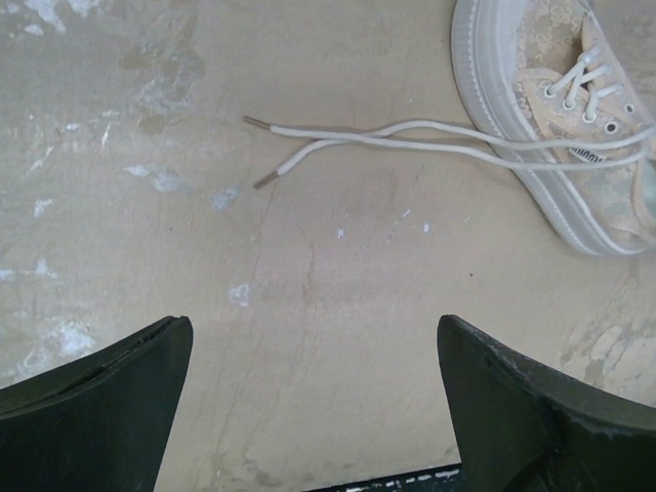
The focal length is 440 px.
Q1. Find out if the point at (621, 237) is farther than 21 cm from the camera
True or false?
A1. True.

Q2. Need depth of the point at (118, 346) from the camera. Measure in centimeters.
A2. Relative to the camera, the point at (118, 346) sits at a depth of 10.8 cm.

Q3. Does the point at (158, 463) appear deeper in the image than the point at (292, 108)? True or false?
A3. False.

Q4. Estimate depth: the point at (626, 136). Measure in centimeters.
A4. As far as I can tell, the point at (626, 136) is 29.4 cm from the camera.

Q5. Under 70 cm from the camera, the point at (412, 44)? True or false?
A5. True.

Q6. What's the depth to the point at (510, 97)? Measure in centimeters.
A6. Looking through the camera, the point at (510, 97) is about 28.6 cm away.

